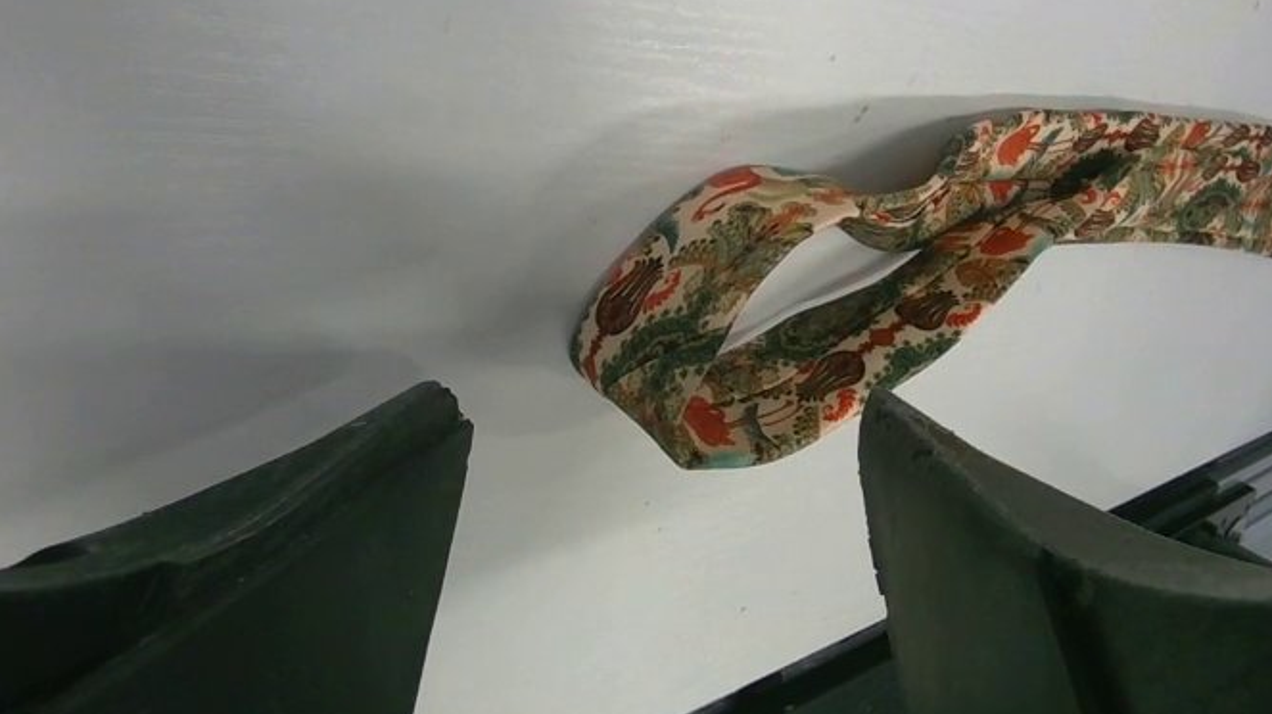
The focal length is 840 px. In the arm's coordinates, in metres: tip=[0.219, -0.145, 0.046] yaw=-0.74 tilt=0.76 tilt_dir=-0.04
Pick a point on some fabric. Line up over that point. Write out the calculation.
Fabric: pixel (1054, 177)
Where the gripper would land: (553, 318)
Gap right in the picture: about 0.169 m
Gap up in the picture: about 0.004 m
Picture right, in the arm's axes = (cos(yaw), sin(yaw)) = (cos(-0.74), sin(-0.74)) = (0.738, -0.674)
Picture up, in the arm's axes = (-sin(yaw), cos(yaw)) = (0.674, 0.738)
Move = gap right * picture right + gap up * picture up = 0.169 * (0.738, -0.674) + 0.004 * (0.674, 0.738) = (0.127, -0.111) m
New position = tip + move = (0.219, -0.145) + (0.127, -0.111) = (0.346, -0.256) m
Distance to move = sqrt(0.127^2 + (-0.111)^2) = 0.169 m
Lined up already (within 0.02 m)? 0.169 >= 0.02, so no
